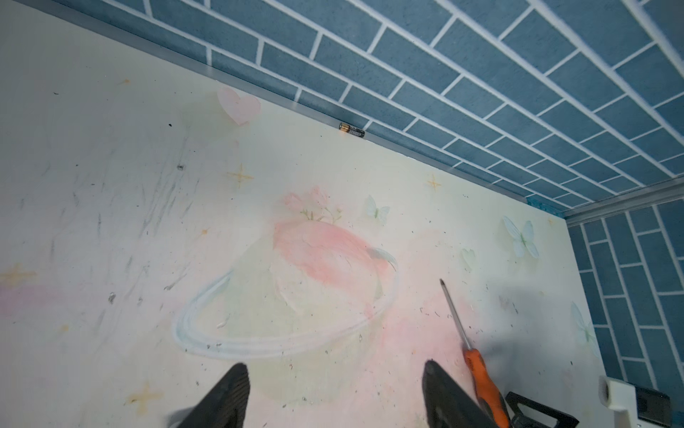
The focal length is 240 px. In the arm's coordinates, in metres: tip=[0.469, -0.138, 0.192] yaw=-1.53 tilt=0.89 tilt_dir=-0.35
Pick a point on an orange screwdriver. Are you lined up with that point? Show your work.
Orange screwdriver: at (490, 398)
Where the gripper would land, going straight down: (255, 342)
Offset right in the image ≈ 0.318 m
Offset up in the image ≈ -0.077 m
Image right, in the arm's axes = (cos(yaw), sin(yaw)) = (cos(-1.53), sin(-1.53)) = (0.041, -0.999)
Image up, in the arm's axes = (-sin(yaw), cos(yaw)) = (0.999, 0.041)
Move = offset right × image right + offset up × image up = 0.318 × (0.041, -0.999) + (-0.077) × (0.999, 0.041) = (-0.064, -0.321) m
Goal = tip + move = (0.469, -0.138) + (-0.064, -0.321) = (0.405, -0.459) m
Distance to move = √((-0.064)² + (-0.321)²) = 0.327 m
Lined up (within 0.02 m)? 0.327 ≥ 0.02, so no
